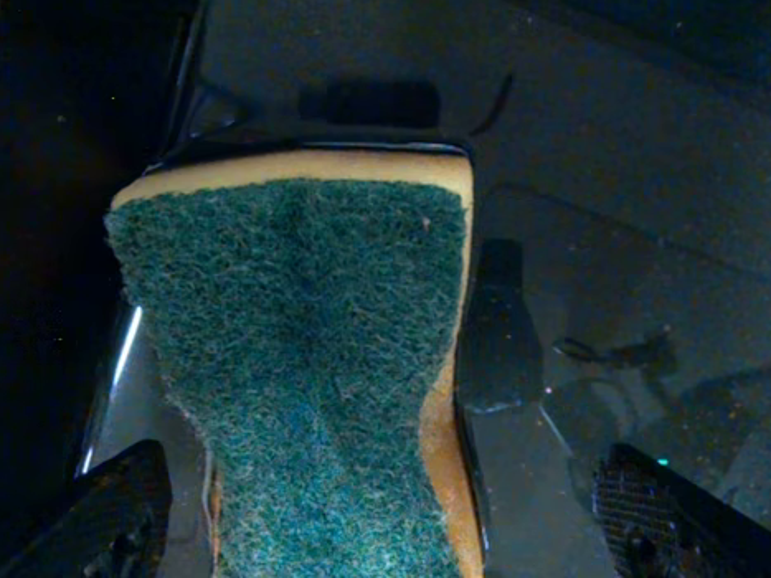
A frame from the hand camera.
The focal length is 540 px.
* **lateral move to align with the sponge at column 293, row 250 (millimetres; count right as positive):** -12
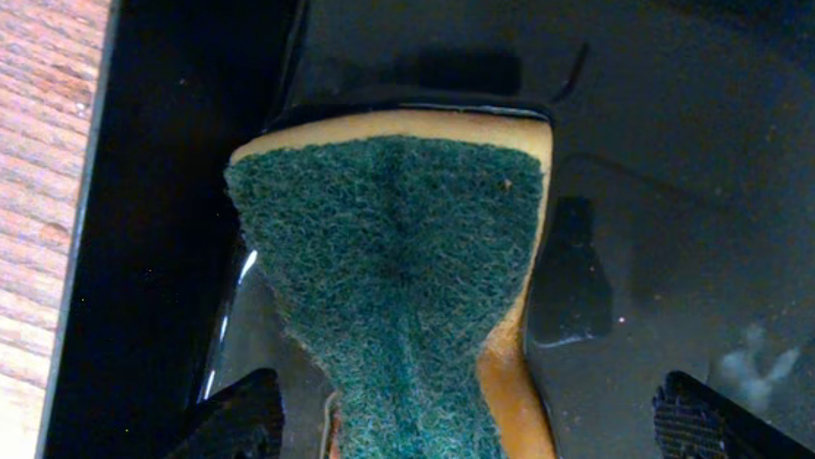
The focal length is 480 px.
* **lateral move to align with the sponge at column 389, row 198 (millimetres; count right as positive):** -13
